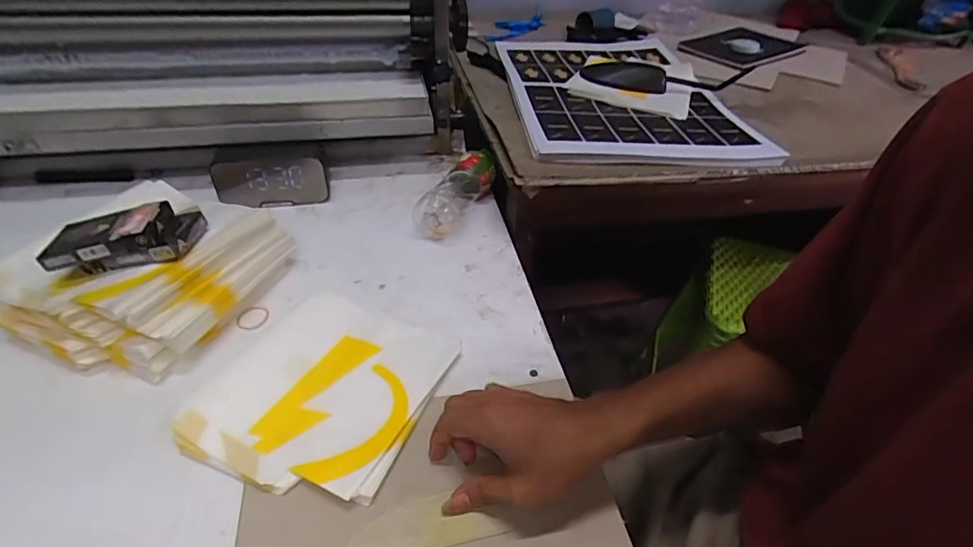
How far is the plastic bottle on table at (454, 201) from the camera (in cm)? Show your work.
Edges: (493, 157), (418, 231)
Real size: about 14.2 cm
Apparent size = sqrt((493 - 418)^2 + (231 - 157)^2) = 105 px
Focal length: about 500 px
Depth = focal length * real size / apparent size = 500 * 14.2 / 105 = 67.6 cm
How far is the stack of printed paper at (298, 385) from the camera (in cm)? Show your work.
Edges: (173, 433), (460, 347)
Real size: about 27.5 cm
Apparent size = sqrt((460 - 173)^2 + (433 - 347)^2) = 300 px
Depth = focal length * real size / apparent size = 500 * 27.5 / 300 = 45.8 cm
